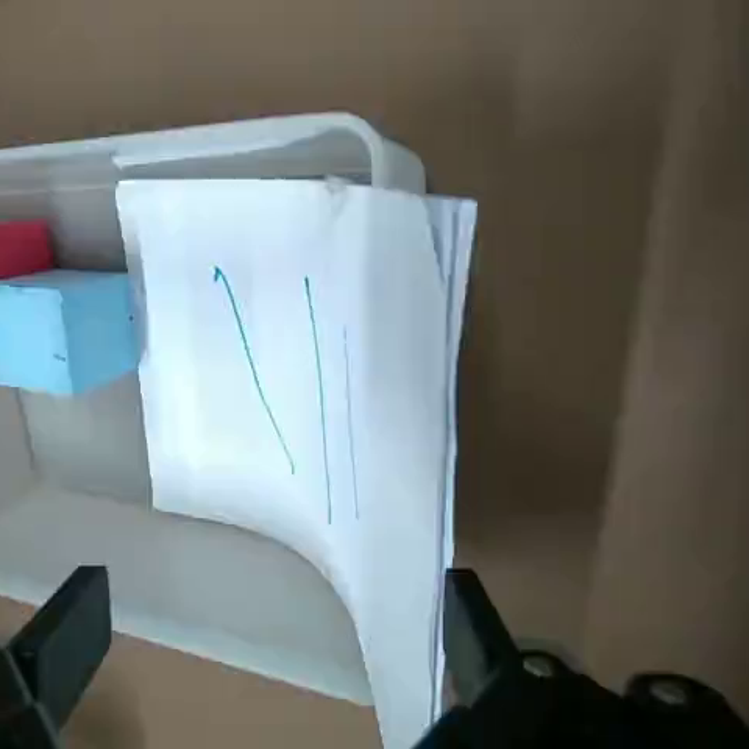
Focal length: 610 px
Q1. What lateral offset do the fingertips have to make up to be aligned with the white plastic bin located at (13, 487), in cm? Answer in a sentence.
A1. The left/right displacement of the white plastic bin relative to the tool tip is 21.7 cm to the left.

Q2. With depth held fixed, what translation aligns the gripper with the light-blue block, in cm? Answer in a sentence.
A2. To face the light-blue block head-on, the hand should translate 12.9 cm to the left and 5.4 cm up.

Q3. How far must the jaws travel forward to reach the level of the light-blue block, in cm? Answer in a sentence.
A3. Projected onto the approach axis, the distance from the fingertips to the light-blue block comes to 17.4 cm.

